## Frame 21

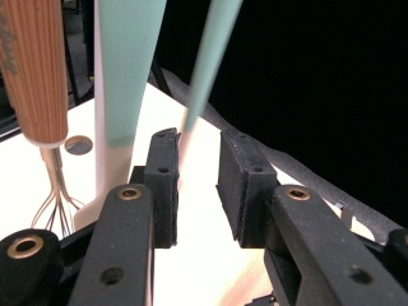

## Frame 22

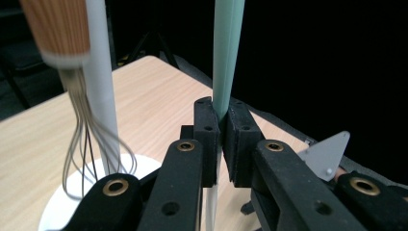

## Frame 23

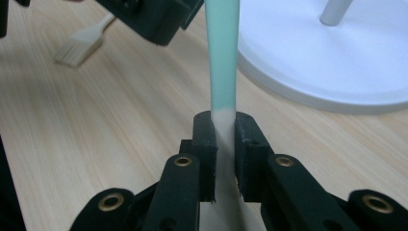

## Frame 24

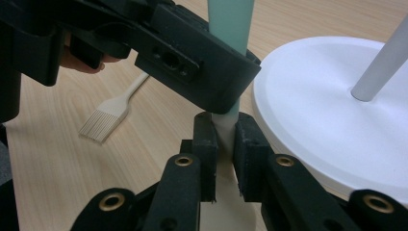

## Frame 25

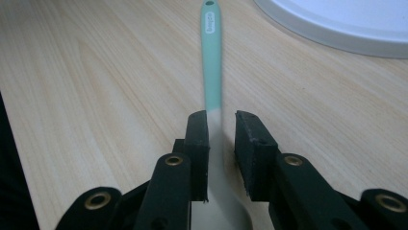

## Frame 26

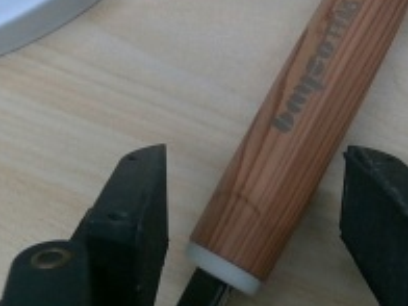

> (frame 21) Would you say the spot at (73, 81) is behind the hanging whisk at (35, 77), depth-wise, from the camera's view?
yes
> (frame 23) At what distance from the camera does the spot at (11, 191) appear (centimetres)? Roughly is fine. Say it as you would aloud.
fifteen centimetres
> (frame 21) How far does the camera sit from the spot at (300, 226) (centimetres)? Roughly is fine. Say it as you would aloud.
seven centimetres
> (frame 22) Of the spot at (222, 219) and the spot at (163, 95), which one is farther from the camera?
the spot at (163, 95)
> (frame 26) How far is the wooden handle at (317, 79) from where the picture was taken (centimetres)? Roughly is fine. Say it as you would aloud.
eleven centimetres
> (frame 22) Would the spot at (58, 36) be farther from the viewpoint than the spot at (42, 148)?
no
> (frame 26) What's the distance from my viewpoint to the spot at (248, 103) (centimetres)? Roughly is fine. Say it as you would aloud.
thirteen centimetres
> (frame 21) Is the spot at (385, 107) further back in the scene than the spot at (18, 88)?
yes
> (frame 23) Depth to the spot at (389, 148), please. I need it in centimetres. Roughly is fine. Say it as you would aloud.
fifteen centimetres
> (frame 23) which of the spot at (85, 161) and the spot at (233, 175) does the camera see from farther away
the spot at (85, 161)
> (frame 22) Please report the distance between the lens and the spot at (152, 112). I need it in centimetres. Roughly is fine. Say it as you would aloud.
forty-nine centimetres
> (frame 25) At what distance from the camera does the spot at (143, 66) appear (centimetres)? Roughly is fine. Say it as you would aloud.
fifteen centimetres
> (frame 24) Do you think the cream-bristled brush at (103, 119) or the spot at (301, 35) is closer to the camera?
the cream-bristled brush at (103, 119)
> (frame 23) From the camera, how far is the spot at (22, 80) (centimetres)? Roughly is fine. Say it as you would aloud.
twenty centimetres
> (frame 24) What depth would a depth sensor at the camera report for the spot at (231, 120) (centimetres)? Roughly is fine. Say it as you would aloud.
nine centimetres
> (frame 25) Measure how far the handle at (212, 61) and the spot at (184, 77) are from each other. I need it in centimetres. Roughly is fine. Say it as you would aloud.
two centimetres
